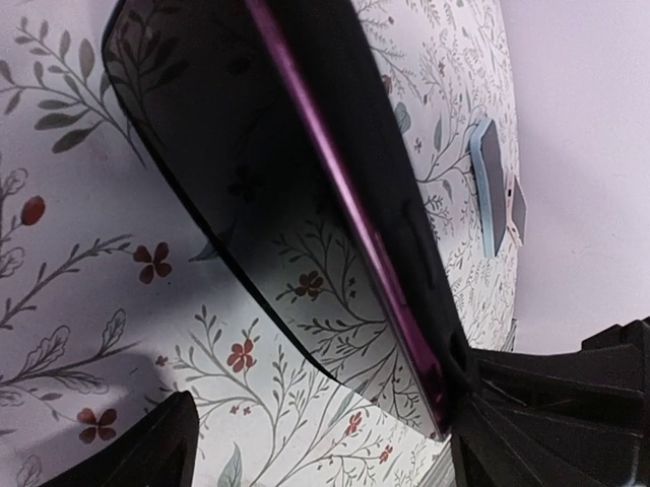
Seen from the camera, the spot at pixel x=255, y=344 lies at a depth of 12.6 centimetres.
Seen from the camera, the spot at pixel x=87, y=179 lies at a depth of 7.7 centimetres.
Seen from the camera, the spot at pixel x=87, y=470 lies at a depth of 4.9 centimetres.
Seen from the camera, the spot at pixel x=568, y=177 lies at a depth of 51.0 centimetres.
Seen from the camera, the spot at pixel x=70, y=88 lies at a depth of 6.9 centimetres.
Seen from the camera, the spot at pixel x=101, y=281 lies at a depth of 8.2 centimetres.
